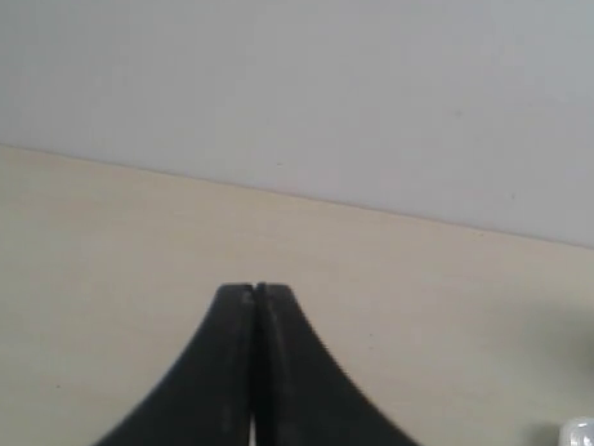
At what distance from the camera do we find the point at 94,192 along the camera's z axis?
2.166ft

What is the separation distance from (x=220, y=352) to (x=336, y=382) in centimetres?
1.7

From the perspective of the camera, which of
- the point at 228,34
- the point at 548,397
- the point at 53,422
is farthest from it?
the point at 228,34

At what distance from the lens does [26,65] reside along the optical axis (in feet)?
2.197

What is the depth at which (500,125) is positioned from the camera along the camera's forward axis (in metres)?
0.673

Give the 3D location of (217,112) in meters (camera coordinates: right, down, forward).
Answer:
(-0.088, -0.121, 0.685)

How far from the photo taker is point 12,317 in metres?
0.463

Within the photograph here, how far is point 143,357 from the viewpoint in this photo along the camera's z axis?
45.0 centimetres

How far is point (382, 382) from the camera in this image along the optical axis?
1.542 feet

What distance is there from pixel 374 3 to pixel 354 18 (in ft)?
0.077

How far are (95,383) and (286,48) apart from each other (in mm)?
380

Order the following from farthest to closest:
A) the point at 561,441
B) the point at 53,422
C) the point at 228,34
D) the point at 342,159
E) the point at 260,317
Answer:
the point at 342,159 → the point at 228,34 → the point at 561,441 → the point at 53,422 → the point at 260,317

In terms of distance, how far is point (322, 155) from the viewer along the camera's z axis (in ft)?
2.310

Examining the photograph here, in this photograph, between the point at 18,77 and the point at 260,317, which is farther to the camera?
the point at 18,77

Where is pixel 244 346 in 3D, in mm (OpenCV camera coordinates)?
(-8, 18, 94)

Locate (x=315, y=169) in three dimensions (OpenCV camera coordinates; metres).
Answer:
(0.020, -0.060, 0.714)

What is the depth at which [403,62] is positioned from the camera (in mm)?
643

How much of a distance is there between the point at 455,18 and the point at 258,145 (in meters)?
0.243

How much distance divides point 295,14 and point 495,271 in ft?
1.057

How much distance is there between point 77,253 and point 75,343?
0.402ft

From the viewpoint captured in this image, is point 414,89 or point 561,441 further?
point 414,89

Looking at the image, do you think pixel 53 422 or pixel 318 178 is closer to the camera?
pixel 53 422

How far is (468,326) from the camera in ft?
1.813
